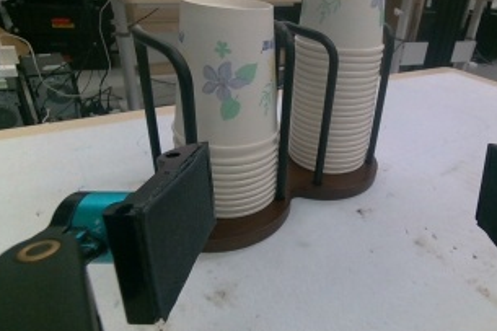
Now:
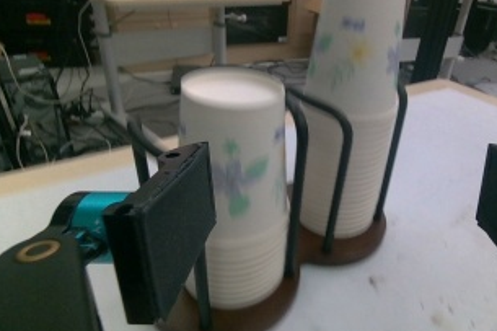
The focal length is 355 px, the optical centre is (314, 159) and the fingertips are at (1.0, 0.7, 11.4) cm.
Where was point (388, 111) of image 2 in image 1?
[374, 48]
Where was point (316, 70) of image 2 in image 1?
[307, 6]
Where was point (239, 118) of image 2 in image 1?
[231, 22]
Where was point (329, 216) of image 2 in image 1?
[318, 148]
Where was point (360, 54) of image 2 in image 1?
out of view
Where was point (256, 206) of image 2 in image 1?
[247, 112]
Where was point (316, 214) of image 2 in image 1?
[306, 152]
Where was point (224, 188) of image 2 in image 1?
[215, 87]
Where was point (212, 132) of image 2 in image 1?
[205, 35]
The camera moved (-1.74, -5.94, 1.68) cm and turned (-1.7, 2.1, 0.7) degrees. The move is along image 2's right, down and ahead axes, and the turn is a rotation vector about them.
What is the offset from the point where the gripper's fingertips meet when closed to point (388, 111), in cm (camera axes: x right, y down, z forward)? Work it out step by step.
Same point in image 1: (374, 48)
Lens distortion: small
Corrected for the turn = (374, 48) rotated by (1.7, -2.1, -0.7) degrees = (360, 36)
Shift in y = 36 - 111 = -75 px
Pixels from centre = 36 - 159 = -123 px
Depth = (focal length × move down - pixels from centre × move ahead) / shift = (355 × (-5.94) - (-123) × 1.68) / (-75) = (-2108.7 - (-206.64)) / (-75) = -1902.06 / (-75) = 25.4 cm
Right of the camera = (x - centre x) × depth / focal length = (388 - 314) × 25.4 / 355 = 5.3 cm
Down from the camera = (y - centre y) × depth / focal length = (111 - 159) × 25.4 / 355 = -3.4 cm
From the fingertips = (right, down, depth) - fingertips = (5.3, -3.4, 25.4) - (1.0, 0.7, 11.4) = (4.3, -4.1, 14.0) cm
Between the fingers? no
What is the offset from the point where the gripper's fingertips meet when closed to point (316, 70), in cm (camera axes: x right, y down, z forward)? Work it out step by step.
Same point in image 1: (307, 6)
Lens distortion: small
Corrected for the turn = (307, 6) rotated by (1.7, -2.1, -0.7) degrees = (292, -7)
Shift in y = -7 - 70 = -77 px
Pixels from centre = -7 - 159 = -166 px
Depth = (focal length × move down - pixels from centre × move ahead) / shift = (355 × (-5.94) - (-166) × 1.68) / (-77) = (-2108.7 - (-278.88)) / (-77) = -1829.82 / (-77) = 23.8 cm
Right of the camera = (x - centre x) × depth / focal length = (316 - 314) × 23.8 / 355 = 0.1 cm
Down from the camera = (y - centre y) × depth / focal length = (70 - 159) × 23.8 / 355 = -6.0 cm
From the fingertips = (right, down, depth) - fingertips = (0.1, -6.0, 23.8) - (1.0, 0.7, 11.4) = (-0.9, -6.7, 12.4) cm
Between the fingers? no
